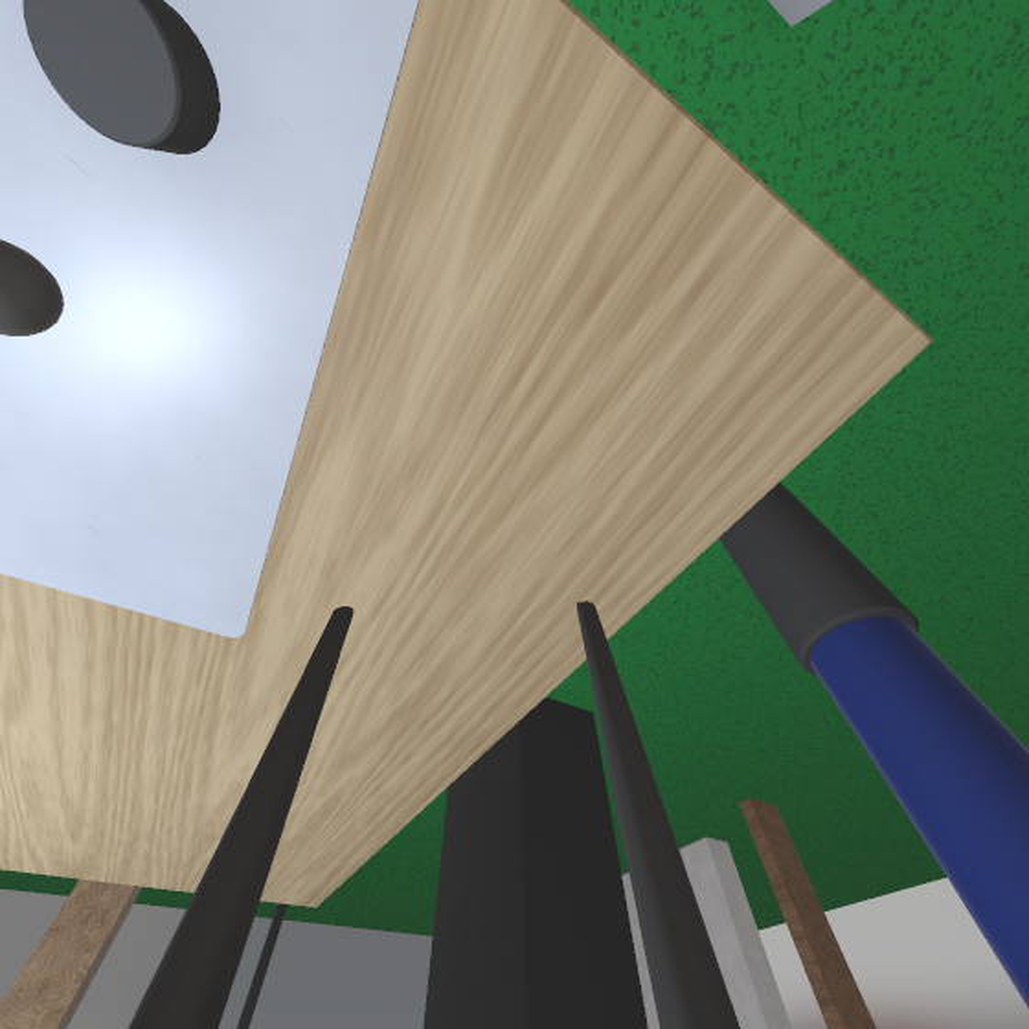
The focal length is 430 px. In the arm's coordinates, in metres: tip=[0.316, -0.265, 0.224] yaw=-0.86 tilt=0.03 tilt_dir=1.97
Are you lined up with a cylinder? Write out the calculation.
Cylinder: at (127, 70)
Going straight down, the gripper lands at: (485, 417)
Error right in the picture ~ -0.116 m
Error up in the picture ~ 0.135 m
Picture right, in the arm's axes = (cos(yaw), sin(yaw)) = (cos(-0.86), sin(-0.86)) = (0.652, -0.758)
Picture up, in the arm's axes = (-sin(yaw), cos(yaw)) = (0.758, 0.652)
Move = error right * picture right + error up * picture up = -0.116 * (0.652, -0.758) + 0.135 * (0.758, 0.652) = (0.027, 0.176) m
Goal = tip + move = (0.316, -0.265) + (0.027, 0.176) = (0.343, -0.089) m
Distance to move = sqrt(0.027**2 + 0.176**2) = 0.178 m
Lined up (within 0.02 m)? 0.178 >= 0.02, so no
